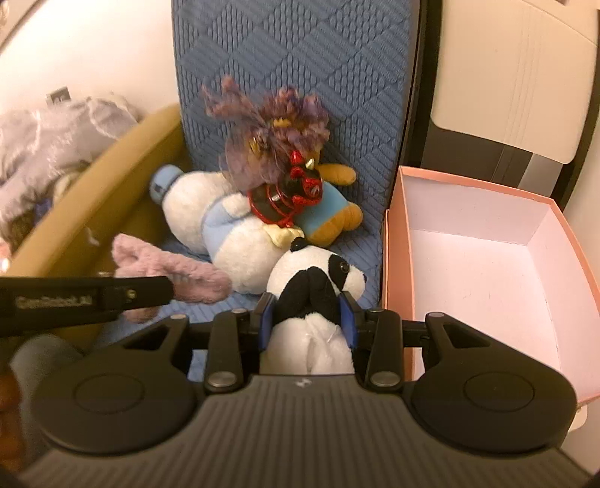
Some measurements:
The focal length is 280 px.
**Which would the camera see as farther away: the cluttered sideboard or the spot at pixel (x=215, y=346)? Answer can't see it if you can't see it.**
can't see it

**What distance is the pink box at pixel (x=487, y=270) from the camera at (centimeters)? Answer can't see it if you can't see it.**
37.1 centimetres.

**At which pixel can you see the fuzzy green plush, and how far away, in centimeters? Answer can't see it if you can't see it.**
can't see it

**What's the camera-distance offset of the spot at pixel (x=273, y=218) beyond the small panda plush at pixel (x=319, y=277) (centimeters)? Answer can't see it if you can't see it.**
19.3 centimetres.

